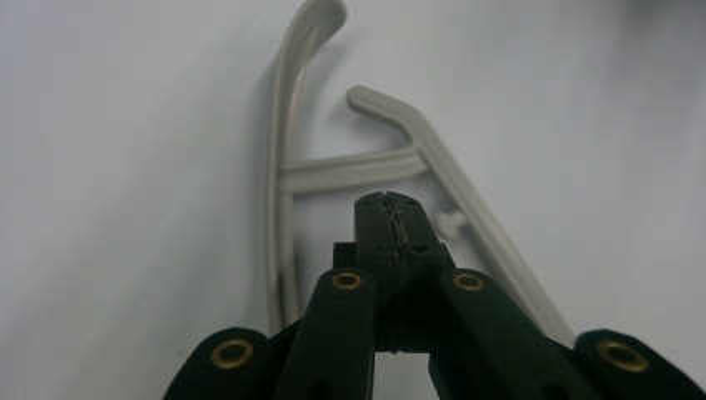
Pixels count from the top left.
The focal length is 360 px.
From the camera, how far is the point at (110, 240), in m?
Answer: approximately 0.129 m
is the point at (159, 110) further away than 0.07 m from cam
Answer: yes
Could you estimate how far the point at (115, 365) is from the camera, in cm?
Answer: approximately 11.7 cm
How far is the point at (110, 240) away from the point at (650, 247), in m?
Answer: approximately 0.201 m
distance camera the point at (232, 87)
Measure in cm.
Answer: approximately 15.3 cm
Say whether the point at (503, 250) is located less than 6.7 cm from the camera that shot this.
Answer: no
